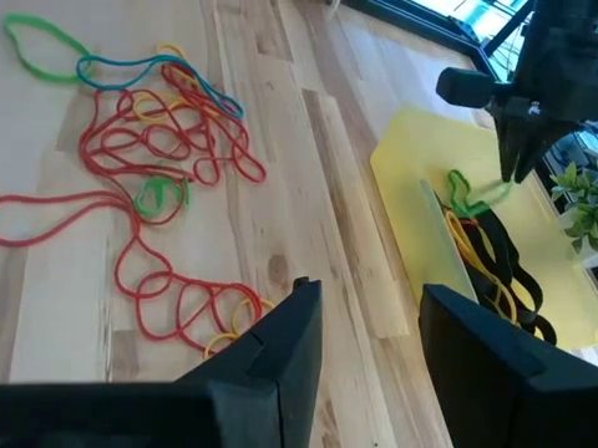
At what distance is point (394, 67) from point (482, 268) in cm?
32.4

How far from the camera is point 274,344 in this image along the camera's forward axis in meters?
0.070

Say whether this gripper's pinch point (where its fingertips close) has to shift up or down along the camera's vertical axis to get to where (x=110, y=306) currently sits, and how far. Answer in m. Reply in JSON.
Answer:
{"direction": "down", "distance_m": 0.029}

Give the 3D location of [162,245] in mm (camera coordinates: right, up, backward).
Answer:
(-90, -15, -278)

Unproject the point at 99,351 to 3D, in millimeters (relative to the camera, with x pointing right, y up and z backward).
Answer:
(-108, -70, -230)

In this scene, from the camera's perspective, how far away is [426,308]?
0.307ft

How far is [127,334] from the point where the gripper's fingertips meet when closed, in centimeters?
18.4

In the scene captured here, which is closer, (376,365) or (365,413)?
(365,413)

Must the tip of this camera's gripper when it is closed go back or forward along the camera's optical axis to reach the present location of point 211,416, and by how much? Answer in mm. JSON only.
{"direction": "back", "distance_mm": 72}

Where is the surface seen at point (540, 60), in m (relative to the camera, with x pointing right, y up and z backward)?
(0.220, 0.150, -0.347)

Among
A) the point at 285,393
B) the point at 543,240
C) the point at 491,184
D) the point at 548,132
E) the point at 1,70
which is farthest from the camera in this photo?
the point at 491,184

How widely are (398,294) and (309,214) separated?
0.103 m

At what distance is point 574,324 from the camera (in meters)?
0.382

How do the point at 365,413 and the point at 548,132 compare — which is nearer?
the point at 365,413

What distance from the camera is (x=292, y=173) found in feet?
1.203

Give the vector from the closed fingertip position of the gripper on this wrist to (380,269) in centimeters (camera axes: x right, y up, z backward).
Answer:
(5.1, -2.1, -24.4)

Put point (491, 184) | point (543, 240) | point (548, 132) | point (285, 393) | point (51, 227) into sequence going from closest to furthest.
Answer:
point (285, 393) → point (51, 227) → point (548, 132) → point (543, 240) → point (491, 184)

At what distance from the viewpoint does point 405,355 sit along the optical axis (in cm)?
31.3

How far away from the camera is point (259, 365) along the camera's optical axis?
2.47 inches

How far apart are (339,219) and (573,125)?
0.816 feet

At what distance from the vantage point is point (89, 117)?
306 millimetres

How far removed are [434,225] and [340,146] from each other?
0.462 ft

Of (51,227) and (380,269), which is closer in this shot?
(51,227)

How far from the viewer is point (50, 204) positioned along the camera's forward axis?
0.261 metres

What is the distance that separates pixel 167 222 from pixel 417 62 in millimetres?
497

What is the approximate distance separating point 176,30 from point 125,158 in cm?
17.2

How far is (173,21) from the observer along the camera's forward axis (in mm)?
405
